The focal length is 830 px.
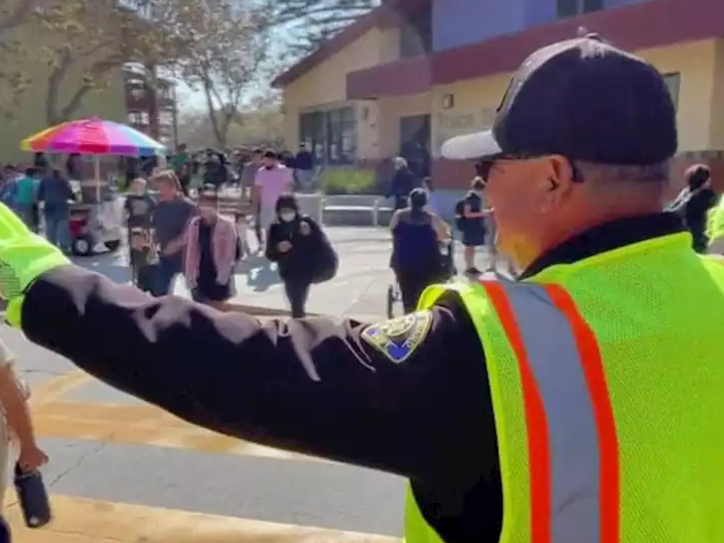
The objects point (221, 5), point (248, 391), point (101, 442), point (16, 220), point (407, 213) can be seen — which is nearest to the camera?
point (248, 391)

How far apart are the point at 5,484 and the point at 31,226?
11.2 metres

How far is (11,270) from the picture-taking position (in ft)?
4.00

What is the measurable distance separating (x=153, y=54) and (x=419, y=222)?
15.5 m

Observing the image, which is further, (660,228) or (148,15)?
(148,15)

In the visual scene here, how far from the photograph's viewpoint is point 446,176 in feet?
58.6

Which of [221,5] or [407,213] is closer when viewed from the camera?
[407,213]

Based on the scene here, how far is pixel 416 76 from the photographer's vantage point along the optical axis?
59.4 ft

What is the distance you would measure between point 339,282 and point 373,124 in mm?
12521

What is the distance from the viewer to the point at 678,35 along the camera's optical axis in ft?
42.8

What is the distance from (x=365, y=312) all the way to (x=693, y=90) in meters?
8.02

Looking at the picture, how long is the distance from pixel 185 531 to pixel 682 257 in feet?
10.9

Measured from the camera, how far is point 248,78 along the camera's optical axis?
115 ft

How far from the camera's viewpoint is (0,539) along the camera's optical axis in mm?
3028

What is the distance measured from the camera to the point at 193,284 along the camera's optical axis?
7132 mm

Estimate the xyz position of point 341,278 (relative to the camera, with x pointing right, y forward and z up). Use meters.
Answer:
(-0.27, 10.87, -0.09)

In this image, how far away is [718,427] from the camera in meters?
1.06

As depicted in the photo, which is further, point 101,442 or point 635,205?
point 101,442

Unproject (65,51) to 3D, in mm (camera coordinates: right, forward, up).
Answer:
(-8065, 21944, 5981)

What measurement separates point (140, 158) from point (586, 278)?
23830mm

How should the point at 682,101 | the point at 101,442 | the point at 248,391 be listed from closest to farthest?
the point at 248,391 → the point at 101,442 → the point at 682,101

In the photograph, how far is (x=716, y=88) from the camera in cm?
1352

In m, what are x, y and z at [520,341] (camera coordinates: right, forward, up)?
(0.18, 0.96, -0.08)
